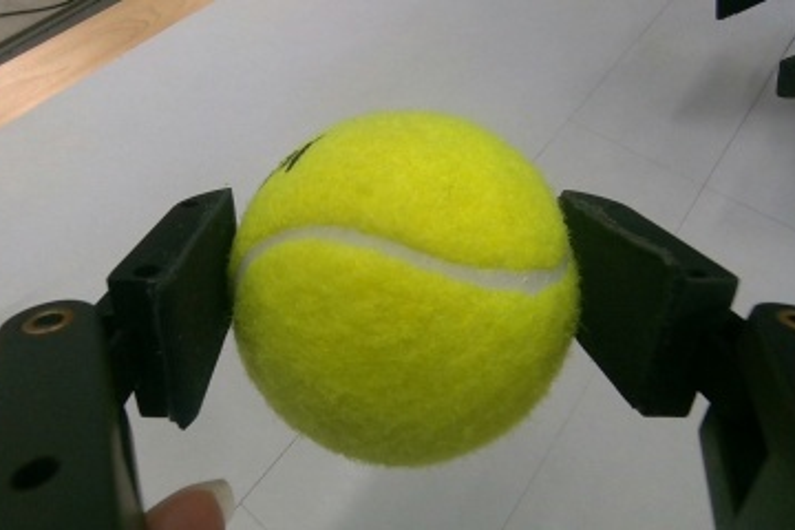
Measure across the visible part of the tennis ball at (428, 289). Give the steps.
Actual size ≈ 6.5 cm
Endpoints: (232, 289), (577, 289)
Apparent size = 577 - 232 = 345 px
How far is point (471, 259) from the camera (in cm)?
7.7
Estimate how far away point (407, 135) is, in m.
0.09
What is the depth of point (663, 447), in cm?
21.7
